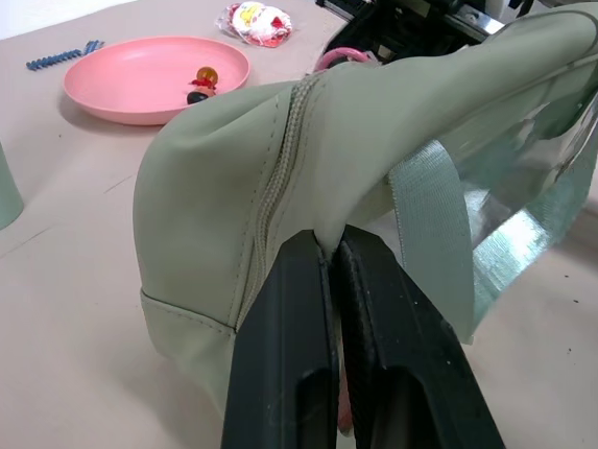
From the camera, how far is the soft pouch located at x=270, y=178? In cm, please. Looks like 11.6 cm.
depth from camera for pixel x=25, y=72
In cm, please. Looks like 47.9 cm.
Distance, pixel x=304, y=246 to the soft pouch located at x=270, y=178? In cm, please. Somewhere around 3.6 cm.
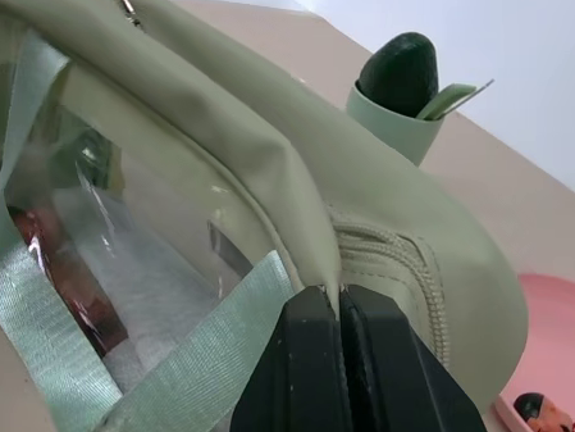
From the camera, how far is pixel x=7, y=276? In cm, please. Looks like 20.3 cm.
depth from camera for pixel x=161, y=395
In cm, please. Looks like 12.8 cm.
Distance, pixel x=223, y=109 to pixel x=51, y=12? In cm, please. Somewhere around 7.9 cm.
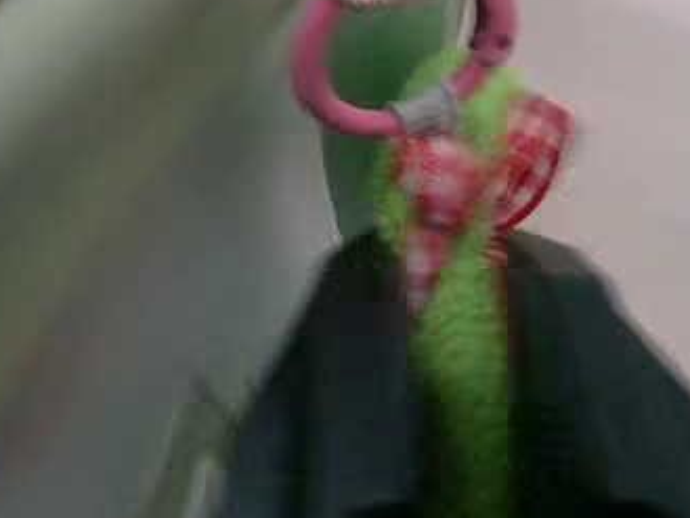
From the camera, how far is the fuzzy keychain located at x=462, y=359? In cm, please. Looks like 7.8 cm.
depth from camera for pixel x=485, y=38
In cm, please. Looks like 8.8 cm.
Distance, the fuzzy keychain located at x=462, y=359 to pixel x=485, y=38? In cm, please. Somewhere around 3.5 cm.
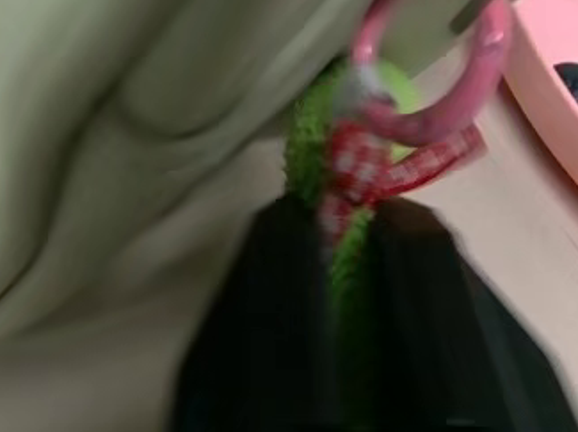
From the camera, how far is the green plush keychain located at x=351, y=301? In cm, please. Looks like 8.0 cm.
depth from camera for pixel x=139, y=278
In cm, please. Looks like 11.1 cm.
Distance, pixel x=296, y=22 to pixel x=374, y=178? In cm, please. Somewhere around 2.0 cm.
